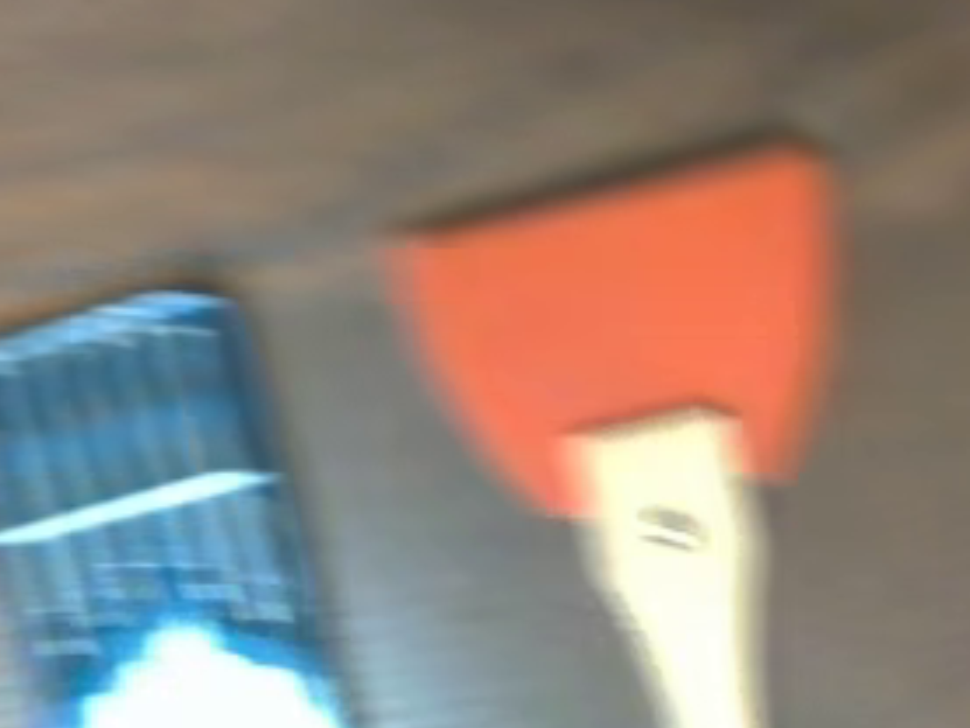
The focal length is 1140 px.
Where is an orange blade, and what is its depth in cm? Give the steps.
Position in the image: (628, 302)
Opposite edges: (439, 393), (831, 299)
Apparent size = √((831 - 439)² + (393 - 299)²) = 403 px
Actual size ≈ 9.5 cm
Distance = focal length · actual size / apparent size = 1140 · 9.5 / 403 = 26.9 cm
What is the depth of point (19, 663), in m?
0.29
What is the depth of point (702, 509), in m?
0.26
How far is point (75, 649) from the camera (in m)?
0.29
